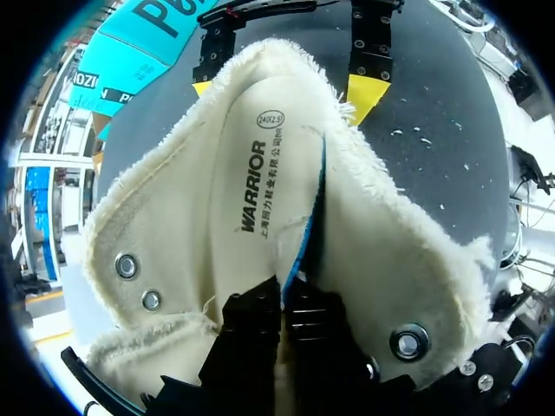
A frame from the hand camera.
Q: Check which of pixel x=336, y=212 and pixel x=134, y=162 is farther from the camera. Reply in plain English.
A: Pixel x=134, y=162 is more distant.
Q: Of pixel x=365, y=86 and the insole at x=251, y=172, which one is farther from the camera? Reply in plain English.
A: Farther: the insole at x=251, y=172
Q: Has pixel x=271, y=303 got more than 4 centimetres of space between it and the camera? Yes or no?
A: Yes.
Q: Range to pixel x=271, y=288? (Unit: centimetres) Reply in plain English.
A: Close to 8.9 centimetres.
Q: What distance is pixel x=288, y=84 from the camera at? (Unit: centimetres) Reply in plain English.
A: It's about 8.7 centimetres away.
Q: How far into the scene is pixel x=251, y=144, counting from the camera? (Unit: centimetres) Reply in plain English.
A: 9.6 centimetres from the camera.
Q: I want to know how far pixel x=251, y=144 is from the insole at x=251, y=172. (Unit: centimetres) Reply in plain English.
A: About 1.6 centimetres apart.
Q: What's the as-the-crow-flies distance from pixel x=336, y=212 to pixel x=271, y=288? (Unit: centimetres) Reply in plain English.
A: Around 5.0 centimetres.
